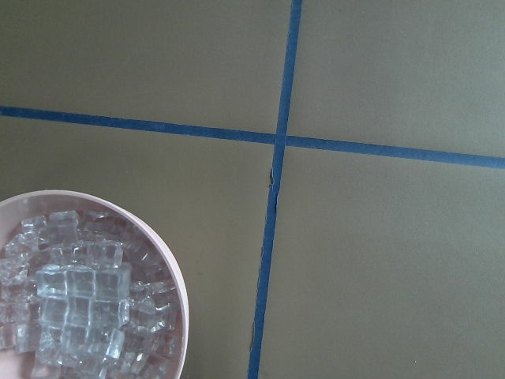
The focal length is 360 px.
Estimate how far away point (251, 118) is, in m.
0.363
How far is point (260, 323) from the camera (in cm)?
35.8
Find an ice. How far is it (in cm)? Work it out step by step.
Position in the image: (27, 332)
Endpoints: (28, 324), (28, 350)
Span in the image = 350 - 324 = 26 px
Physical span ≈ 2.2 cm
Depth = focal length * physical span / span in the image = 360 * 2.2 / 26 = 30.5 cm
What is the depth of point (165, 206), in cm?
36.5
